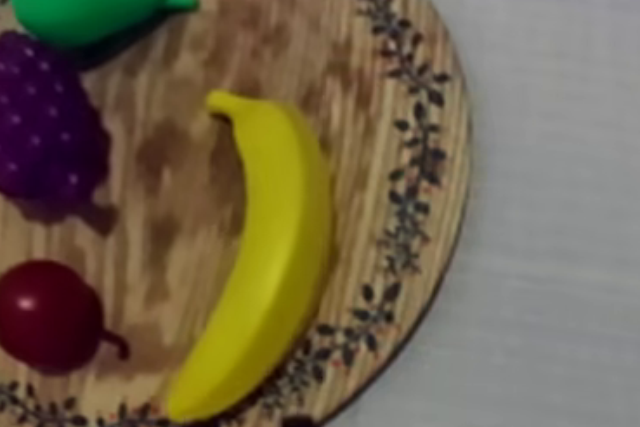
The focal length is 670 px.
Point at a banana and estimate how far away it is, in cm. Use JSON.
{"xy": [267, 304], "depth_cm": 27.0}
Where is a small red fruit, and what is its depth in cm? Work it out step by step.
Position in the image: (44, 308)
Edges: (16, 266), (77, 369)
Span in pixels = sqrt((77 - 16)**2 + (369 - 266)**2) = 120 px
Actual span ~ 5.8 cm
Depth = focal length * actual span / span in pixels = 670 * 5.8 / 120 = 32.4 cm
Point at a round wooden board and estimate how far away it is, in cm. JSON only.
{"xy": [335, 49], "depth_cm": 31.6}
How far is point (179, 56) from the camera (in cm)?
35.1
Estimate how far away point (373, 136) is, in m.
0.300
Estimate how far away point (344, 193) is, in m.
0.302
